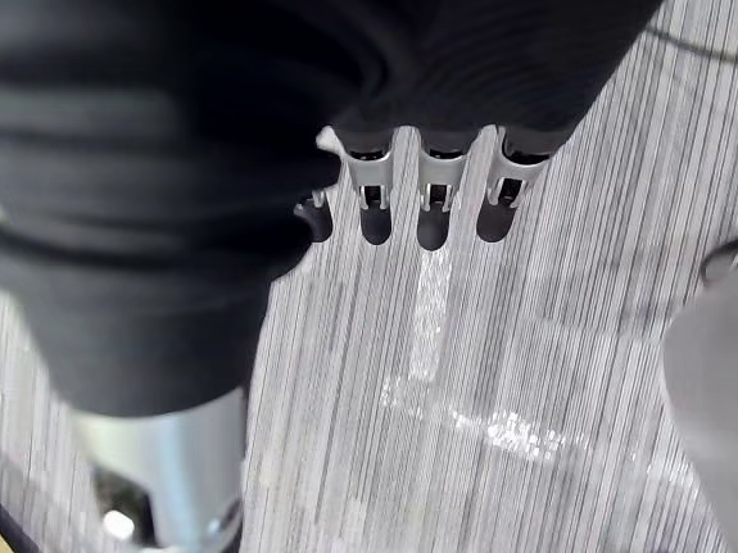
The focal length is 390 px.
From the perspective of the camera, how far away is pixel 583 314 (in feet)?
1.61

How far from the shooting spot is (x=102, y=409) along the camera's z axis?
0.166 ft

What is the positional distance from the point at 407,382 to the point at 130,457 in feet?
1.83

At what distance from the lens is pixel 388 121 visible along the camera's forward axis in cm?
8.3

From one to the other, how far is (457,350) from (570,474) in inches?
8.33

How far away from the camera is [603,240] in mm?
488

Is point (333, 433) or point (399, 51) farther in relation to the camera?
point (333, 433)

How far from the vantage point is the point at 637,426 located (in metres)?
0.46

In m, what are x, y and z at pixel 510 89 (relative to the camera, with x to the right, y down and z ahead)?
(0.025, -0.033, 0.071)

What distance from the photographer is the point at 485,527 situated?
536 millimetres

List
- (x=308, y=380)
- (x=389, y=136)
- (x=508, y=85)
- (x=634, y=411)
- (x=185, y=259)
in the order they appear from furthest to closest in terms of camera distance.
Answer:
(x=308, y=380) → (x=634, y=411) → (x=389, y=136) → (x=508, y=85) → (x=185, y=259)

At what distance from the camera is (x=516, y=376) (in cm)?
52.2

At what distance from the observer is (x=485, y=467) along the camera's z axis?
0.54m

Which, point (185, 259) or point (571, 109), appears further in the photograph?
point (571, 109)

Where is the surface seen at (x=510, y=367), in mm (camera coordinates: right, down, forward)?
(194, 125, 526)

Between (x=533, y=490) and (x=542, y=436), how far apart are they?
77mm

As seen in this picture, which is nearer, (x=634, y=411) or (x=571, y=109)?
(x=571, y=109)

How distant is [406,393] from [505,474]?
174mm

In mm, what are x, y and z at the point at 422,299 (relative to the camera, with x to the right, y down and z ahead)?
(81, 35, 578)

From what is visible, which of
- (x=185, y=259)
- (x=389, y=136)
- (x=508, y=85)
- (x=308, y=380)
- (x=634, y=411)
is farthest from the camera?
(x=308, y=380)

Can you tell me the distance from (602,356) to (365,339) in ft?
1.06

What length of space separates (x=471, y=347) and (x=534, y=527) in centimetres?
25.8

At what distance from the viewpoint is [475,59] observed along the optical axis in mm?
64
